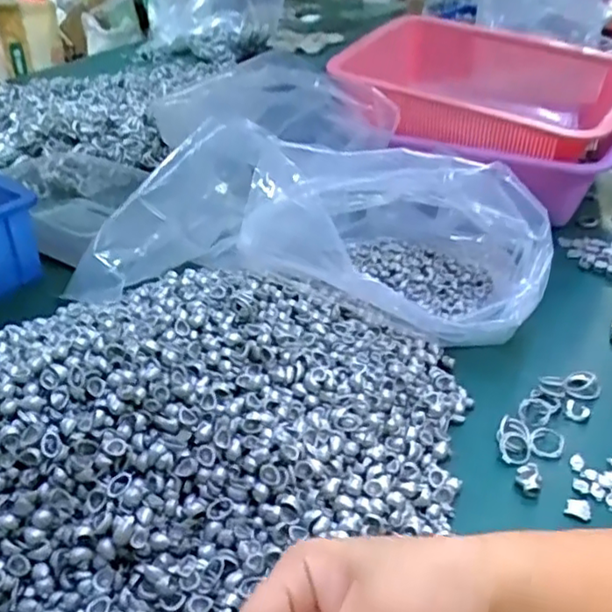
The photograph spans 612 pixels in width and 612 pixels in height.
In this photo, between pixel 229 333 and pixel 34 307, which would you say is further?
pixel 34 307

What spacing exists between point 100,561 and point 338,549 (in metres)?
0.149

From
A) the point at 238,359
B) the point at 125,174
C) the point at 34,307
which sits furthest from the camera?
the point at 125,174

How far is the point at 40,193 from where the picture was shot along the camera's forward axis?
75.2cm

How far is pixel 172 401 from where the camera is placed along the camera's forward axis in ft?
1.260

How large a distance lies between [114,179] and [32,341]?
1.270ft

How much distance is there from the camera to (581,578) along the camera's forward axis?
245 millimetres

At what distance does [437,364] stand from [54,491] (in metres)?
0.274

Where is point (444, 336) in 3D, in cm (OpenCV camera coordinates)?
(10.3, 2.2, 47.2)

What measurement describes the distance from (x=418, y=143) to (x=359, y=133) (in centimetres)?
5.9

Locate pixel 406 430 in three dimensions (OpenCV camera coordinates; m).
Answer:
(0.065, 0.080, 0.409)

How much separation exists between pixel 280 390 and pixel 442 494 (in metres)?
0.118

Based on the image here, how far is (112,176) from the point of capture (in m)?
0.765

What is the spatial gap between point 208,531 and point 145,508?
3.6 cm

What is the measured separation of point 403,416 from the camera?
0.416 meters

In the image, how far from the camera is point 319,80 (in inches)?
26.70

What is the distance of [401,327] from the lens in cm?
47.5

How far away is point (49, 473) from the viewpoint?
13.56 inches

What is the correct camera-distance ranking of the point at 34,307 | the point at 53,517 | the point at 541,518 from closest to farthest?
the point at 53,517, the point at 541,518, the point at 34,307

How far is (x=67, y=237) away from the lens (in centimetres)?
57.8

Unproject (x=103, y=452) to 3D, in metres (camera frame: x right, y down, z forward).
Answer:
(-0.113, 0.082, 0.355)

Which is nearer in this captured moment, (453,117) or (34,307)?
(34,307)

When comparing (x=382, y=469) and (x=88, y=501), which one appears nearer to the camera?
(x=88, y=501)
